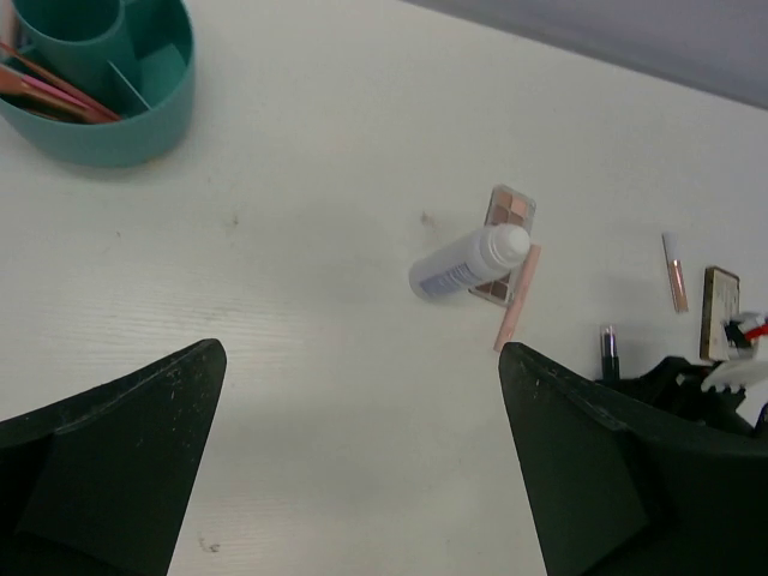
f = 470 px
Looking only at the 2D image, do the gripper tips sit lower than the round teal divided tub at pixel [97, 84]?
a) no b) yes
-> b
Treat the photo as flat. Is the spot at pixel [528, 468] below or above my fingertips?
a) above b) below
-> b
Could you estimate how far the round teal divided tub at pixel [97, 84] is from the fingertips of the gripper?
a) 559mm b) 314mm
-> b
